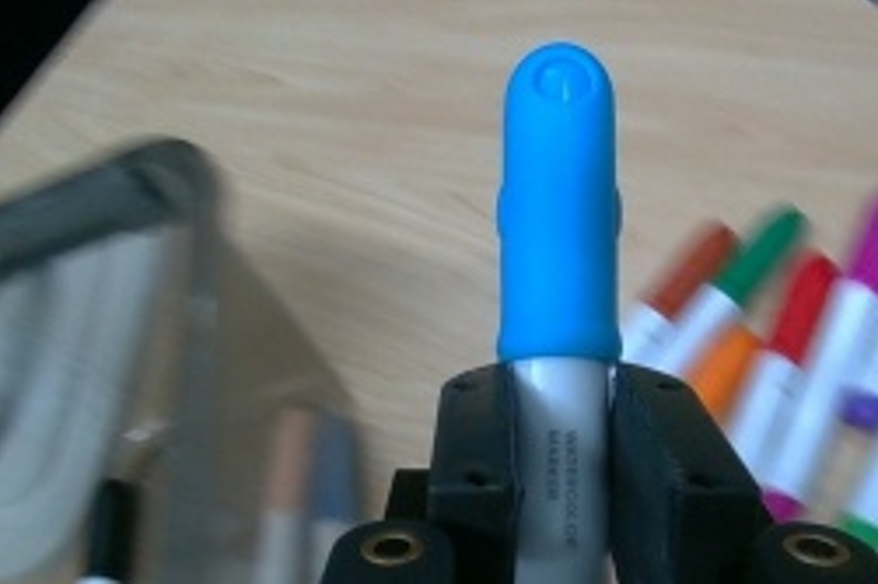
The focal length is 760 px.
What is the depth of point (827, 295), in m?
0.270
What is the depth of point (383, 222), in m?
0.376
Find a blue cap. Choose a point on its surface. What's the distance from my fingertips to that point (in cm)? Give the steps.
Where the fingertips would meet: at (544, 442), depth ≈ 11.2 cm
Blue cap: at (561, 197), depth ≈ 10.4 cm
Ahead = object depth - fingertip depth = 10.4 - 11.2 = -0.8 cm
Right of the fingertips ≈ 0.2 cm
Down from the fingertips ≈ -3.4 cm
Distance = √(ahead² + right² + down²) = √((-0.8)² + 0.2² + (-3.4)²) = 3.5 cm
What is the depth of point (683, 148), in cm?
33.5
